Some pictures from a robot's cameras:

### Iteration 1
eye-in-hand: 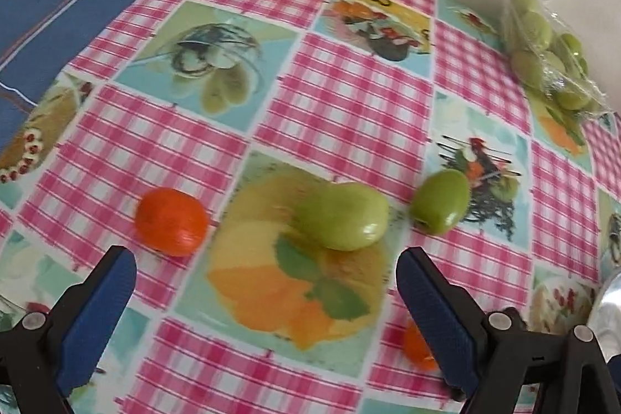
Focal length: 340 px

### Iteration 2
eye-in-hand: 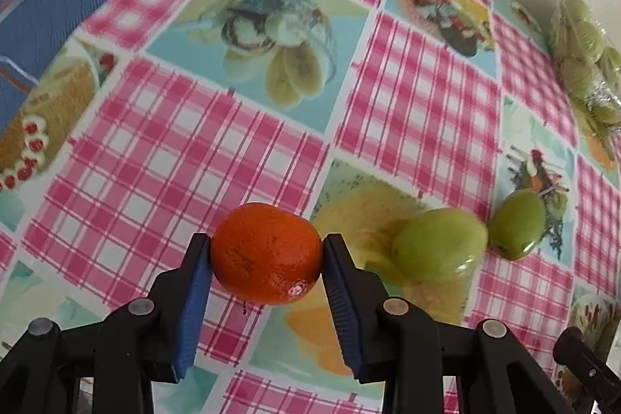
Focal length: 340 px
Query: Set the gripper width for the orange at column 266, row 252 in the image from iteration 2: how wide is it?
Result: about 0.038 metres
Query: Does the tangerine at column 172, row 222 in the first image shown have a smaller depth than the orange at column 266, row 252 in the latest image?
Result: no
